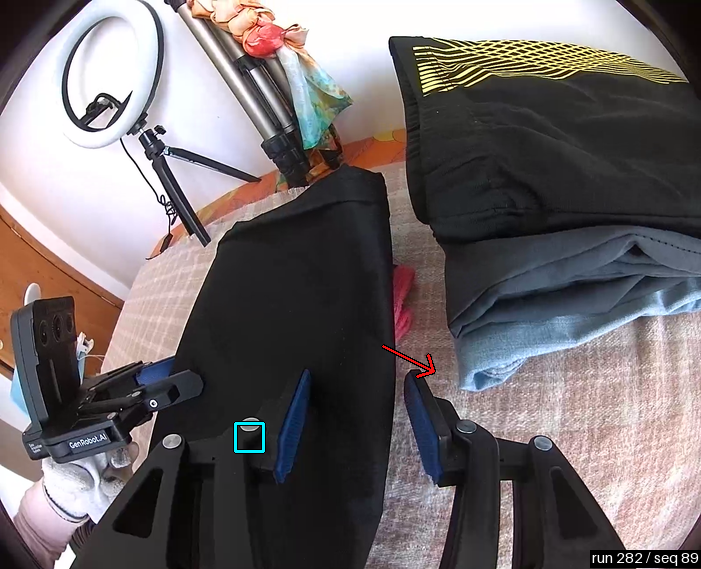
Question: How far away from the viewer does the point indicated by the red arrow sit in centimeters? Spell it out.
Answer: Thirteen centimetres

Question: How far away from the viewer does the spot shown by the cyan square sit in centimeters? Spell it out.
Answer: Seven centimetres

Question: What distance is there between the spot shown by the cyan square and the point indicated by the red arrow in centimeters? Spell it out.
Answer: Nine centimetres

